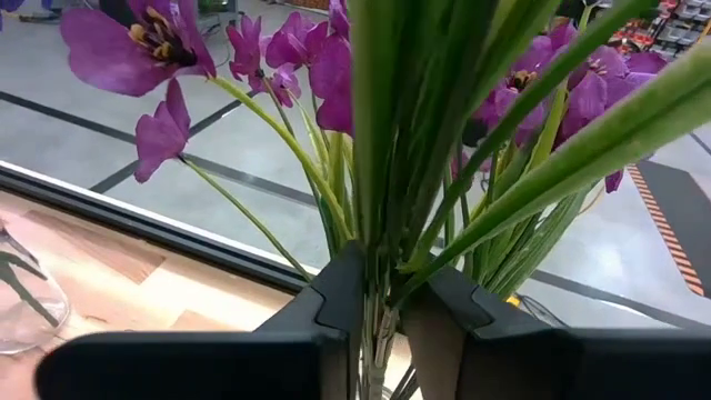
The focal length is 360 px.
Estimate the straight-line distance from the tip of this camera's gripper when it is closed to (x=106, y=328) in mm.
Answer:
322

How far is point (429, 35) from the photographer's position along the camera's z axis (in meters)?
0.07

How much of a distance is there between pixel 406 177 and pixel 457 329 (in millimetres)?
34

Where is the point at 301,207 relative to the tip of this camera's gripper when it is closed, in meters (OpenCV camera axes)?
(-0.267, 0.039, 1.683)

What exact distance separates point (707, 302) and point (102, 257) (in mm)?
2413

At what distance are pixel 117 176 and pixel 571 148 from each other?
2073 mm

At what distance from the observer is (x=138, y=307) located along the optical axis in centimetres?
33.4

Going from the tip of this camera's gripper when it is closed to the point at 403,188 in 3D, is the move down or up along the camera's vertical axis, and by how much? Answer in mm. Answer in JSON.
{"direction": "up", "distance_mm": 20}

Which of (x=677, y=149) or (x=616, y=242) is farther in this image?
(x=677, y=149)

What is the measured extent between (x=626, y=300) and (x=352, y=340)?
2067 millimetres

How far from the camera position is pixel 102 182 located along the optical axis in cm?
170.7

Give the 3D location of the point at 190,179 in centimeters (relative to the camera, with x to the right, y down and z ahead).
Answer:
(-82.1, -8.2, 181.6)

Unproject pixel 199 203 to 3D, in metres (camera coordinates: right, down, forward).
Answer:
(-0.724, 0.039, 1.694)

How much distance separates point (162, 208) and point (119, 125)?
2.681ft

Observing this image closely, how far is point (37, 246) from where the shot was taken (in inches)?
14.48

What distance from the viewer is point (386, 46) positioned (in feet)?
0.22

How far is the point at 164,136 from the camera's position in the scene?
0.454 feet

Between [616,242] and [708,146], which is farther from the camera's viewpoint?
[708,146]

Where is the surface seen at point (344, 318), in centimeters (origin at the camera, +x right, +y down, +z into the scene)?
(-0.1, 2.1, 6.3)

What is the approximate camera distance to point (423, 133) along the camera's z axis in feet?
0.24

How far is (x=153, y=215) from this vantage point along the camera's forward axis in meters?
0.41

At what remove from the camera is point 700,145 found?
3324 millimetres

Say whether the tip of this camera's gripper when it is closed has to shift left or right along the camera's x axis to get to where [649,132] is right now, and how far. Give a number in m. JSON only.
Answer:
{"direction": "right", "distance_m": 0.035}

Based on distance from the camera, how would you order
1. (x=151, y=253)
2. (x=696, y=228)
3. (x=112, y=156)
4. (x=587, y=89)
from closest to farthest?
(x=587, y=89), (x=151, y=253), (x=112, y=156), (x=696, y=228)

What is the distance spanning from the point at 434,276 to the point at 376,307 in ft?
0.08

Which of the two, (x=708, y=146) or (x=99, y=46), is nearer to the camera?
(x=99, y=46)

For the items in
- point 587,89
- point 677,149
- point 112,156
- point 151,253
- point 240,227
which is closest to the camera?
point 587,89
